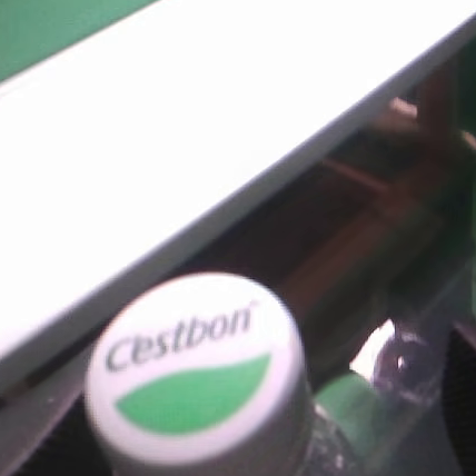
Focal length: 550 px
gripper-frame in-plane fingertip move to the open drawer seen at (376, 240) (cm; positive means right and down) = [5, 6]
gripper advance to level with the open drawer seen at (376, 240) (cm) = 20
